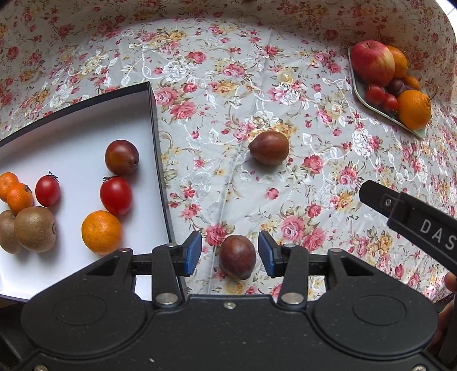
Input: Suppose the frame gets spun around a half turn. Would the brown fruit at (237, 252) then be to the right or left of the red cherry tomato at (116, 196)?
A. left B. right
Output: A
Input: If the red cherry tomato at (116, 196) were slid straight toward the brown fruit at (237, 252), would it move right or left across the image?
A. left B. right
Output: B
